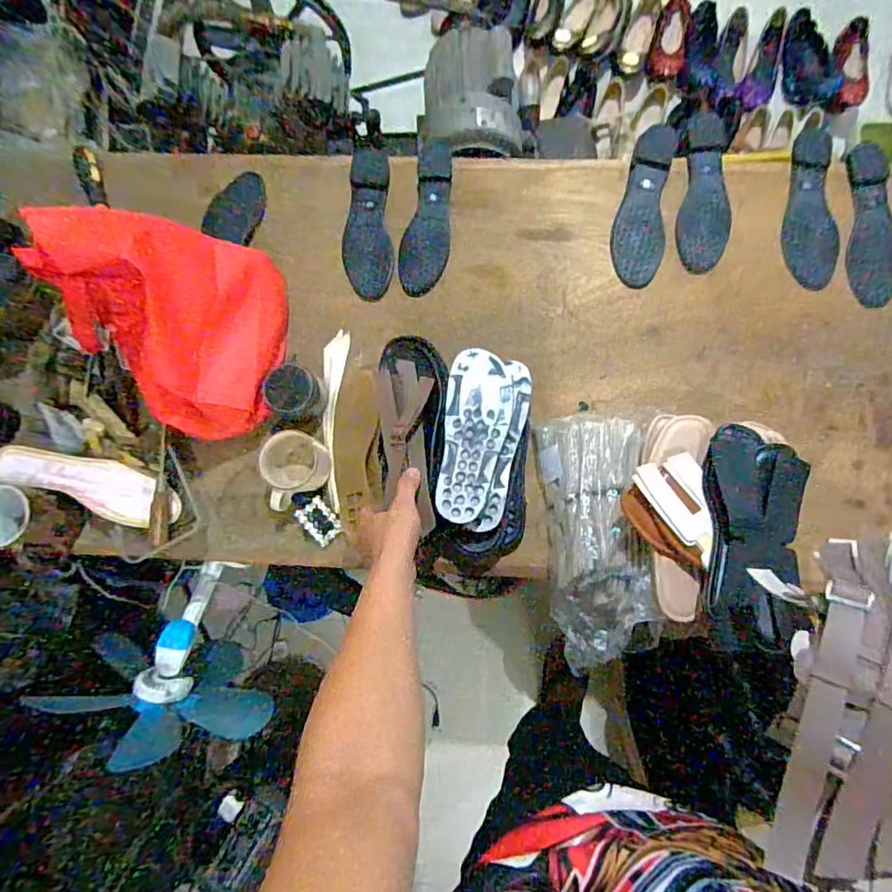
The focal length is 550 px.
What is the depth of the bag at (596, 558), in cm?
71.8
